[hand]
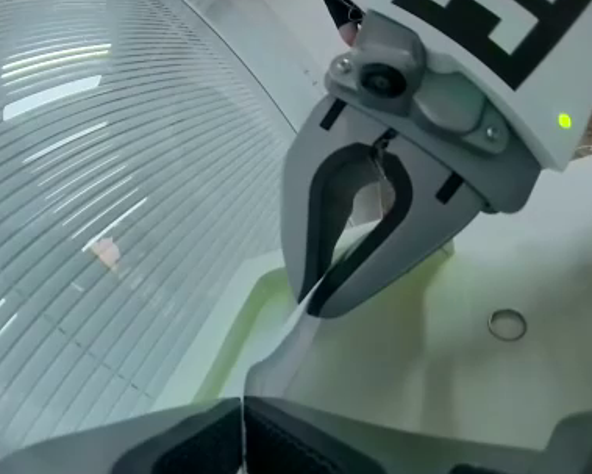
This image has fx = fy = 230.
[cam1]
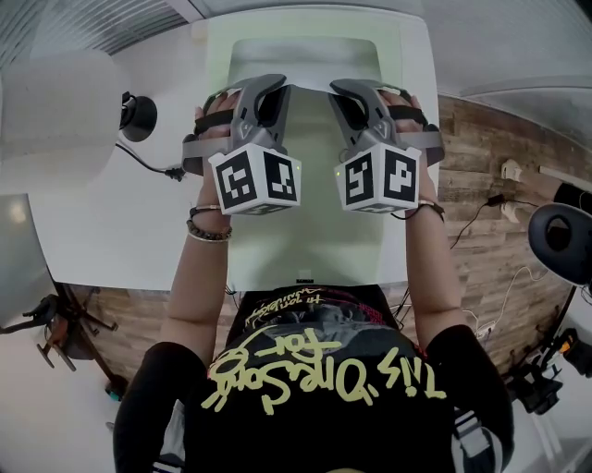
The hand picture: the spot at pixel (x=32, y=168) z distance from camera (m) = 0.170
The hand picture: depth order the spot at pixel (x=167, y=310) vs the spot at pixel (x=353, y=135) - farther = spot at pixel (x=167, y=310)
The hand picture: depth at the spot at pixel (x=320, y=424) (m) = 0.070
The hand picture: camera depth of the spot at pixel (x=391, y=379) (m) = 0.144
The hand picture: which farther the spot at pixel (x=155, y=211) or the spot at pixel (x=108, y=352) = spot at pixel (x=155, y=211)
